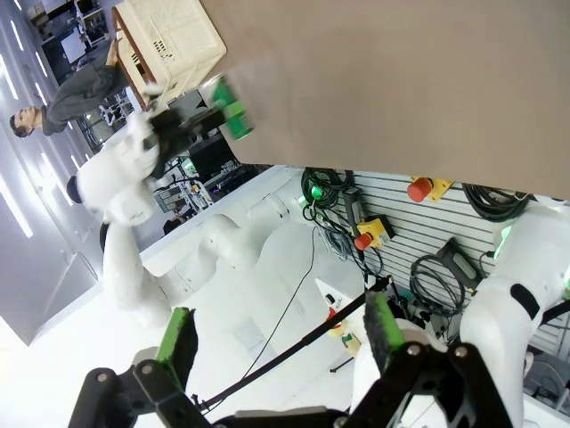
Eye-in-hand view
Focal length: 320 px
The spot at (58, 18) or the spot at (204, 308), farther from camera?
spot at (58, 18)
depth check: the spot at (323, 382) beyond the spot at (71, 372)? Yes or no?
Yes.
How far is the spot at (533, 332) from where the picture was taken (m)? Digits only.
0.32
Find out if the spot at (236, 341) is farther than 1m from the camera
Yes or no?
Yes.
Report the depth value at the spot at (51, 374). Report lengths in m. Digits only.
1.63
